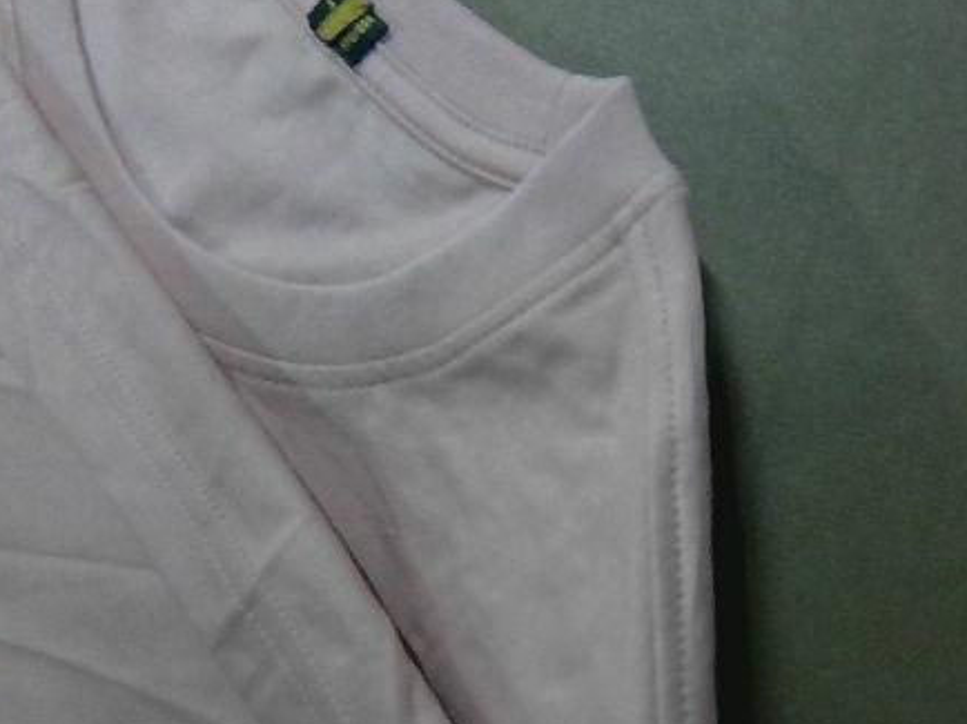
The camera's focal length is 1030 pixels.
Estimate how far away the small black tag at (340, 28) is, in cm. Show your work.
Actual span ~ 1.3 cm
Edges: (325, 44), (369, 0)
Span in the image = sqrt((369 - 325)**2 + (44 - 0)**2) = 62 px
Distance from the camera = focal length * actual span / span in the image = 1030 * 1.3 / 62 = 21.6 cm
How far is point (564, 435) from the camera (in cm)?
19.3
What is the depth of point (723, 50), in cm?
19.1
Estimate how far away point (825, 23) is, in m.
0.186
